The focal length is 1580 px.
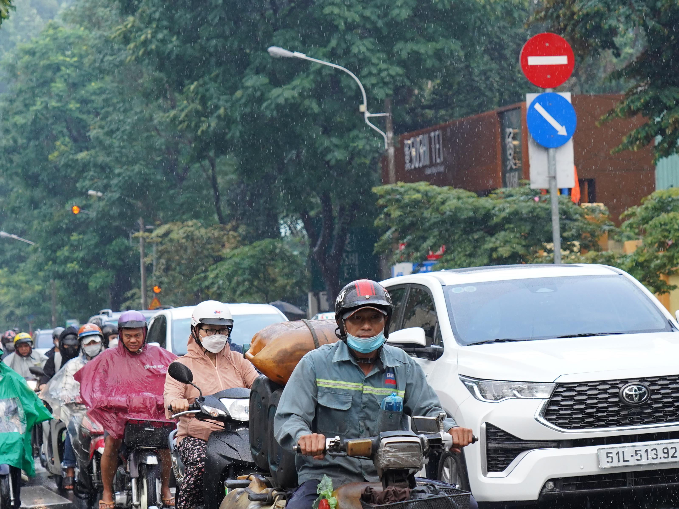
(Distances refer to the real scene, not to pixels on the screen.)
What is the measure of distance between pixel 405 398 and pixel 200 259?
4616 cm

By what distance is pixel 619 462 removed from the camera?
9019mm

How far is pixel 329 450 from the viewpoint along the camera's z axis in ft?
19.7

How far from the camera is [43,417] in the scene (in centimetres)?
1390

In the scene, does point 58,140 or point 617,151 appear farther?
point 58,140

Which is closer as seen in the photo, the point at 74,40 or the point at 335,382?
the point at 335,382

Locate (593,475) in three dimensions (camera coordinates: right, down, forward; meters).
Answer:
(1.46, 1.27, 9.07)

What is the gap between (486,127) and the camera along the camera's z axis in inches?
1637

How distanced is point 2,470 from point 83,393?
5.52 feet

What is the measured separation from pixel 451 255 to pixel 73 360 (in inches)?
612

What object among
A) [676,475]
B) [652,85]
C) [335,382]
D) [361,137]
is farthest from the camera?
[361,137]

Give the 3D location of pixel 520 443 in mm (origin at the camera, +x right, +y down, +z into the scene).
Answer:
(1051, 1098, 9171)

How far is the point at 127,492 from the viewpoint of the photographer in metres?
12.0

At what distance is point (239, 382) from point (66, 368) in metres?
3.96

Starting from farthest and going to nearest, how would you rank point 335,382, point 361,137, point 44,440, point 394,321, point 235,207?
point 235,207 → point 361,137 → point 44,440 → point 394,321 → point 335,382

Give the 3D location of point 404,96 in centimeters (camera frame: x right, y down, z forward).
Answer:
(192, -470, 4688)

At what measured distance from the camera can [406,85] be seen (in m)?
43.1

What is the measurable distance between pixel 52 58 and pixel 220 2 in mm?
28009

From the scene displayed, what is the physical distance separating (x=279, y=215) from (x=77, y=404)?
37.1 meters

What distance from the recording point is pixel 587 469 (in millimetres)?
9042

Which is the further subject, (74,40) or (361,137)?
(74,40)

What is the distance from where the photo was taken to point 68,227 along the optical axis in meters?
65.7

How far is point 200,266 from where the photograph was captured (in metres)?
52.4
